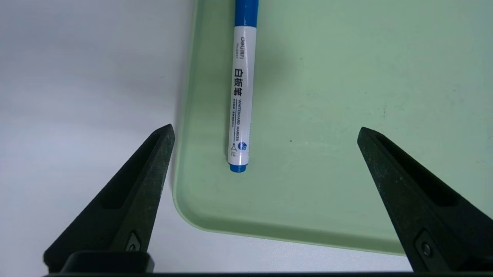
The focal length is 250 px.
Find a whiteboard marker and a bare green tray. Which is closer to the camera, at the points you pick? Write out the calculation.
Whiteboard marker: at (247, 59), depth ≈ 17.1 cm
Bare green tray: at (375, 64), depth ≈ 19.2 cm
Compare the depths: 17.1 < 19.2
Closer: whiteboard marker
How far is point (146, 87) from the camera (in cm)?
19.0
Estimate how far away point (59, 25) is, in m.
0.176
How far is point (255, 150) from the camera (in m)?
0.205
